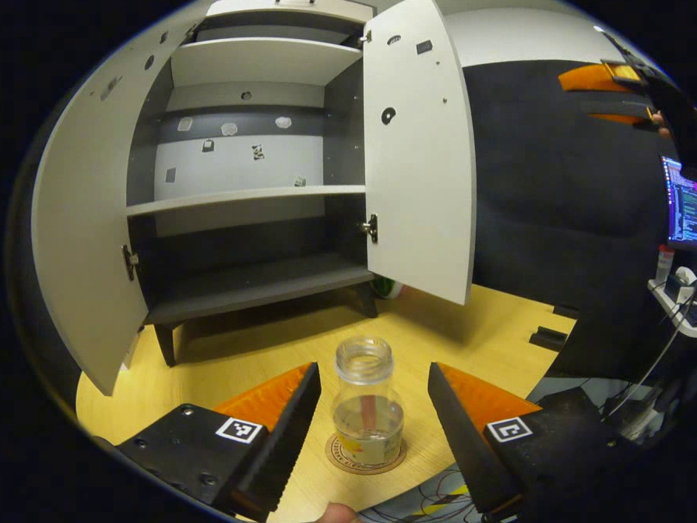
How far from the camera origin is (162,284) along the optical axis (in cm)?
47.9

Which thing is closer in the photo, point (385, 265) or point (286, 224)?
point (385, 265)

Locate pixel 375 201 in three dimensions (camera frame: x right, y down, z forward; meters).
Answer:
(0.050, -0.129, 0.457)

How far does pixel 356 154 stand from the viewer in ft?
1.674

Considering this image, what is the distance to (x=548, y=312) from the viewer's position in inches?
17.86

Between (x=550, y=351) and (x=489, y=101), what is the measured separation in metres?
1.284

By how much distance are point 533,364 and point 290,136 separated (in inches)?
32.89

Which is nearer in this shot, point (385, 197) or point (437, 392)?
point (437, 392)

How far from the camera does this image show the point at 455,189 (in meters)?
0.291

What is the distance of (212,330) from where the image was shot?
0.492 metres

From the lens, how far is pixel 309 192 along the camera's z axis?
415mm

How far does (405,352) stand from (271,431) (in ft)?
1.232

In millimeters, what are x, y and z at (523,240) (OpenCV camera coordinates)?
(736, -102, 862)

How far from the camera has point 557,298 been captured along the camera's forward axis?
2.859 feet

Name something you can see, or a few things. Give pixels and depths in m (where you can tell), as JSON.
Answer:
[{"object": "round coaster", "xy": [366, 470]}, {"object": "cabinet shelves", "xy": [244, 194], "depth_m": 0.363}, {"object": "clear bottle", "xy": [367, 401]}]

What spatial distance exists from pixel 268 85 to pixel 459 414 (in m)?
0.861

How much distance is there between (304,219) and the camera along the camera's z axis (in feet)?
2.214

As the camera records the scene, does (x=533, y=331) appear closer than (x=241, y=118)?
Yes
